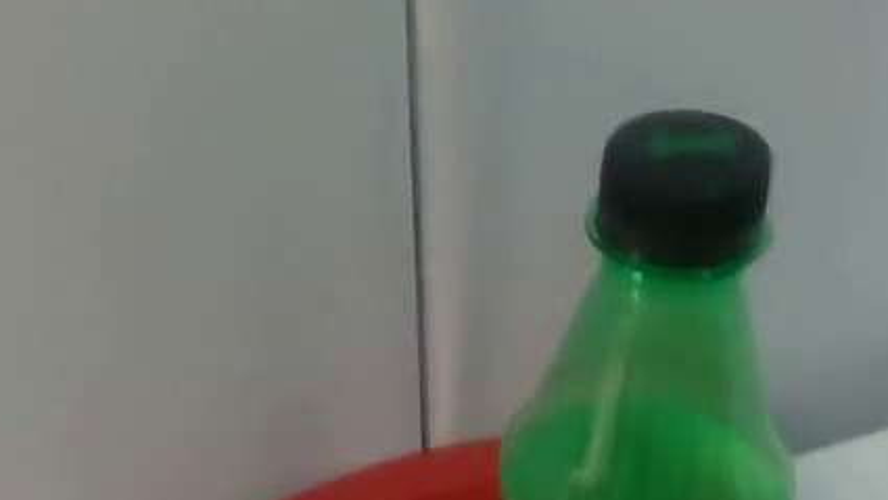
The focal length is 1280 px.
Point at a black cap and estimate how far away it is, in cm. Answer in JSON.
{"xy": [682, 193], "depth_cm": 20.6}
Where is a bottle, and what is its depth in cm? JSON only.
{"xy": [646, 465], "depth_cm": 24.1}
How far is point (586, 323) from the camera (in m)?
0.24
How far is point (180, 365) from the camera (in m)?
0.40
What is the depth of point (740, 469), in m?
0.25
